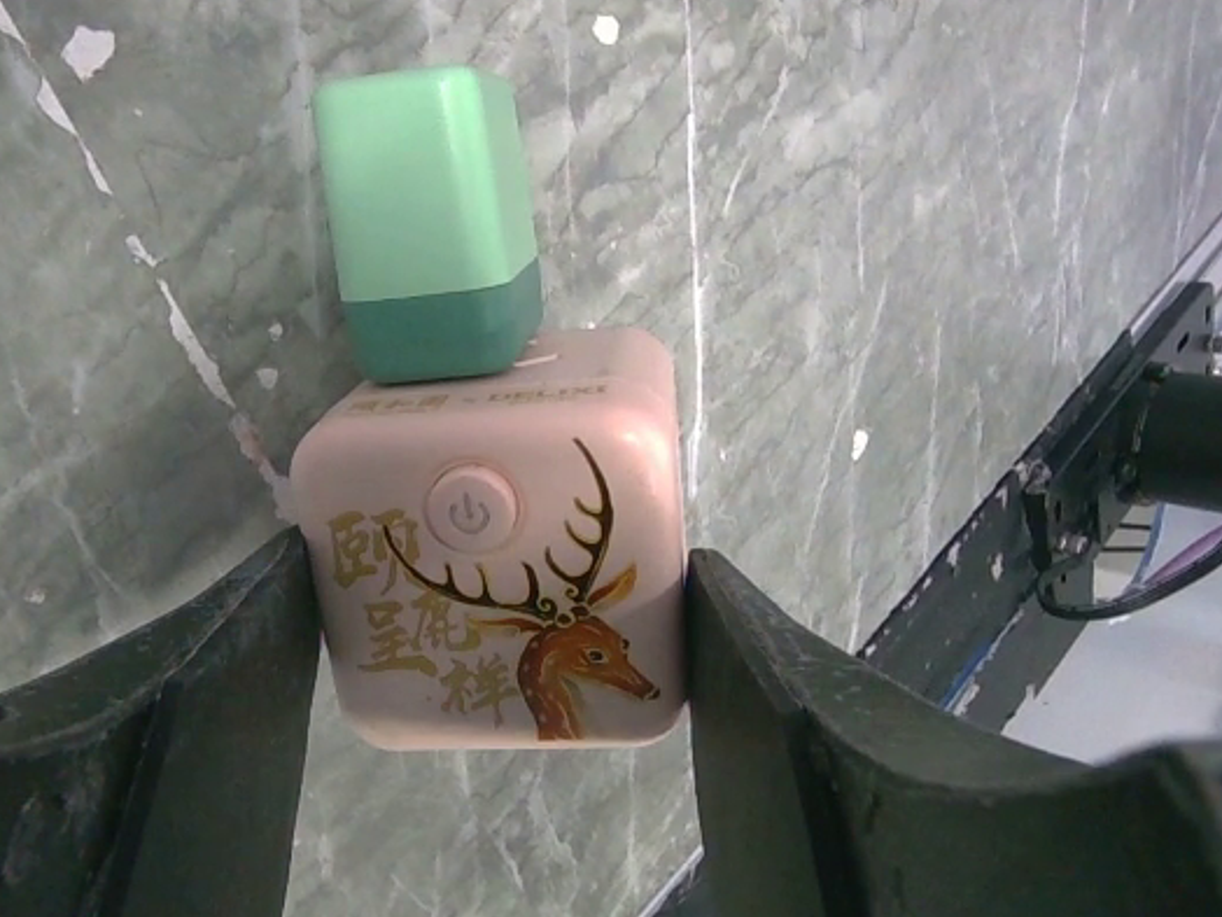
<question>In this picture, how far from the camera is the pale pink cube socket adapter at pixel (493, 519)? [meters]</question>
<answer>0.128 m</answer>
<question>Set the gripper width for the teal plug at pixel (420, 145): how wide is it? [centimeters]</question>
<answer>3.2 cm</answer>
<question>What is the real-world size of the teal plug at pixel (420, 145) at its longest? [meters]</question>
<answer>0.045 m</answer>
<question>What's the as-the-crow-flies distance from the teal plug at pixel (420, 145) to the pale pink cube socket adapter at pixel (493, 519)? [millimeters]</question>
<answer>54 mm</answer>
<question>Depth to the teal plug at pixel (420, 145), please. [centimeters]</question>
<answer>13.0 cm</answer>
